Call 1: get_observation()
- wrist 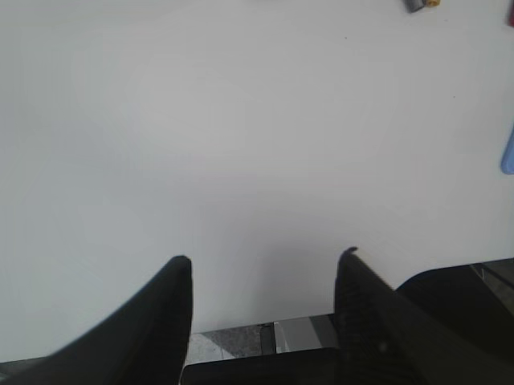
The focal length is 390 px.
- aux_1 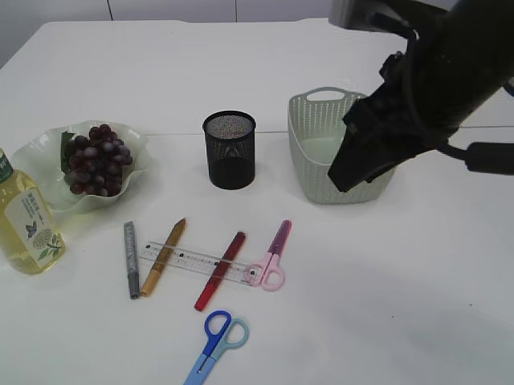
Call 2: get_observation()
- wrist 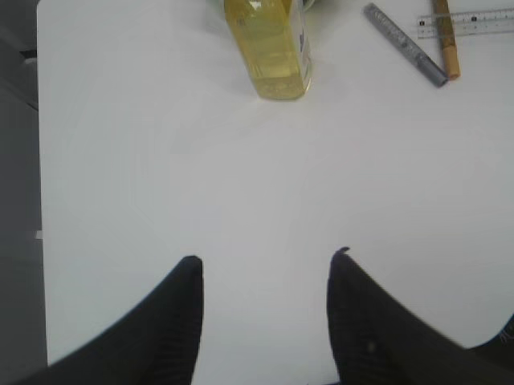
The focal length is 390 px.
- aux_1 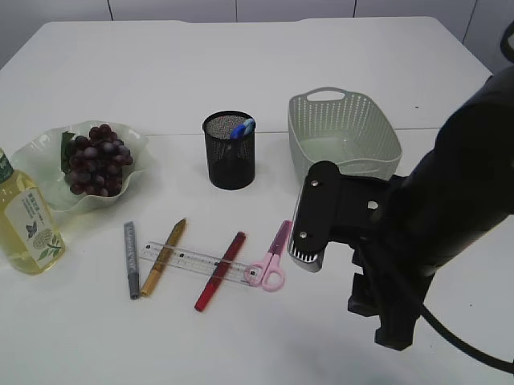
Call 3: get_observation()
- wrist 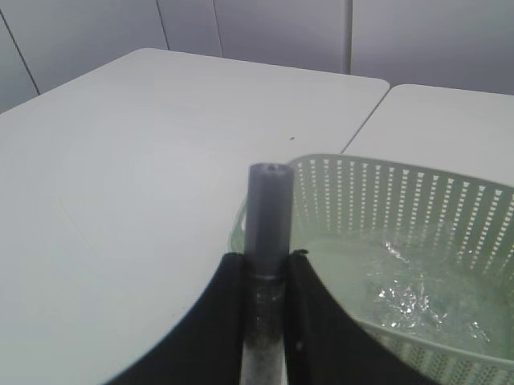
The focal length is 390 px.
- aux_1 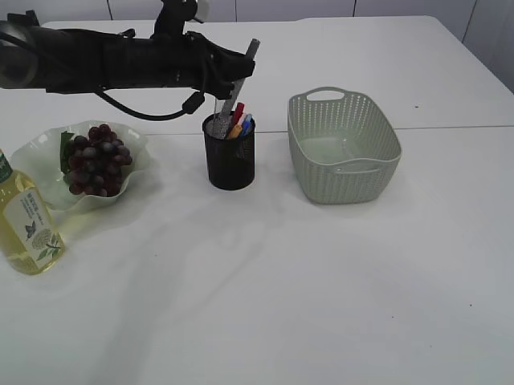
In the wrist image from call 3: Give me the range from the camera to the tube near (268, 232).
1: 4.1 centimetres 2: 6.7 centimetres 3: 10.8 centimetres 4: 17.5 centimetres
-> 3
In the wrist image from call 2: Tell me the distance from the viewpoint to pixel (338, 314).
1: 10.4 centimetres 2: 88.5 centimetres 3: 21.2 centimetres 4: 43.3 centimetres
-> 1
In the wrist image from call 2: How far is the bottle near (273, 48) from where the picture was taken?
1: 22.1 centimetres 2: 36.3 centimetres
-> 2
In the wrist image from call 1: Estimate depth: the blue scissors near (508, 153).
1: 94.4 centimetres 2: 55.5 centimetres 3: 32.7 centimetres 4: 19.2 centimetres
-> 3
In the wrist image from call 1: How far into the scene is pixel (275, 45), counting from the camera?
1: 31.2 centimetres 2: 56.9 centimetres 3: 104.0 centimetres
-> 1
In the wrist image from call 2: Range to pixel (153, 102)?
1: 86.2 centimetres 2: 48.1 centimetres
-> 2
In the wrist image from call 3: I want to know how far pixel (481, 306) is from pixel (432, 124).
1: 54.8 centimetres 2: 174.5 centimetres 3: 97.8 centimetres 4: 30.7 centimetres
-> 4
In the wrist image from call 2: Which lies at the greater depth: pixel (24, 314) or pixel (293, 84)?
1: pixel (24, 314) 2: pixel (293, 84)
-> 1
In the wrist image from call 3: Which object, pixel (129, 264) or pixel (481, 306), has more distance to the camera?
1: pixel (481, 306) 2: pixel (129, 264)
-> 2
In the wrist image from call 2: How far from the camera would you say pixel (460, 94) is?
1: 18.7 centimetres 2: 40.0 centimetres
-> 2
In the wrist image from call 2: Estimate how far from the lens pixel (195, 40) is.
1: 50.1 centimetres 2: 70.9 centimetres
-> 1
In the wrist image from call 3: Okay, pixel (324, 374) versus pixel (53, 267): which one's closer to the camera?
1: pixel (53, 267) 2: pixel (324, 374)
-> 2
